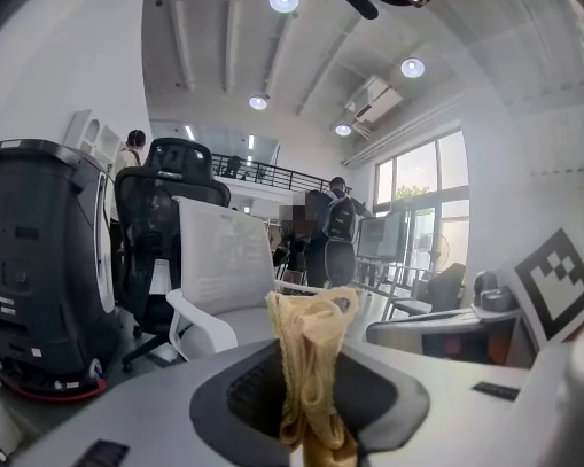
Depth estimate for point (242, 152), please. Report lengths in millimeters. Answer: Close to 5730 mm.
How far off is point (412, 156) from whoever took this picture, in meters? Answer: I'd estimate 4.435 m.
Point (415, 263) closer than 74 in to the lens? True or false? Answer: false
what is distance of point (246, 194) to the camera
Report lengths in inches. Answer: Around 206.0 in.
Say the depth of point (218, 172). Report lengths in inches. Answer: I'd say 201.5 in.
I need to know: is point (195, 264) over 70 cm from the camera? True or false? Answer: false
